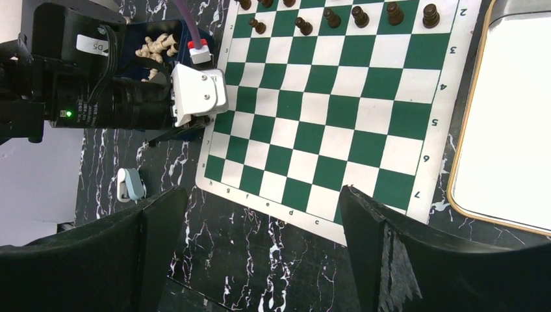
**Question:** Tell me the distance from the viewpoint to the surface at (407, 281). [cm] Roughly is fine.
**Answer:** It's roughly 8 centimetres from the lens.

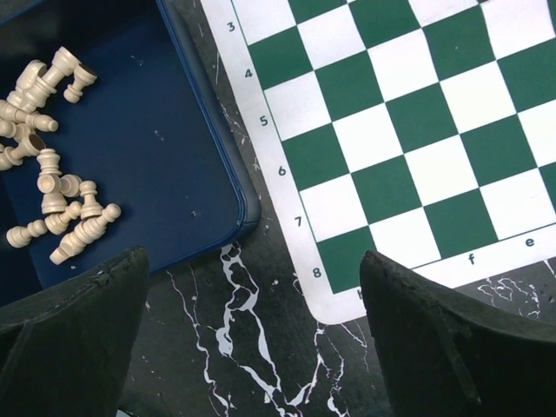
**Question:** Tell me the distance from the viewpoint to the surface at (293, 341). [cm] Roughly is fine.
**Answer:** It's roughly 26 centimetres from the lens.

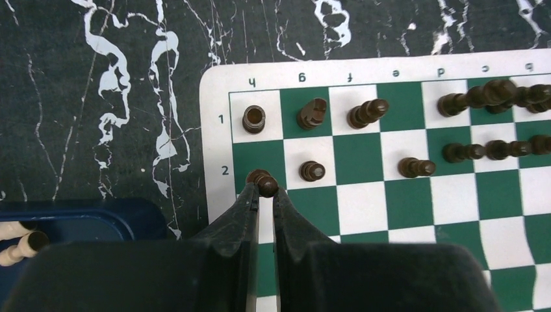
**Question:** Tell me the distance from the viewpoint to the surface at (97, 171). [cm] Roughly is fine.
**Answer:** It's roughly 20 centimetres from the lens.

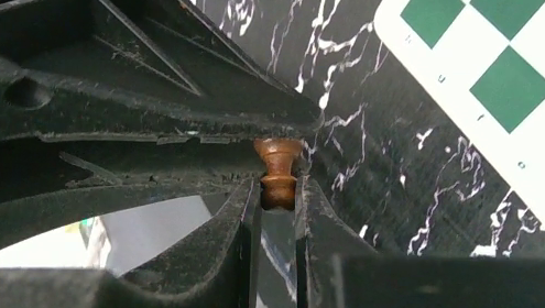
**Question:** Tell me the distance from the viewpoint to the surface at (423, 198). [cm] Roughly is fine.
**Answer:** It's roughly 32 centimetres from the lens.

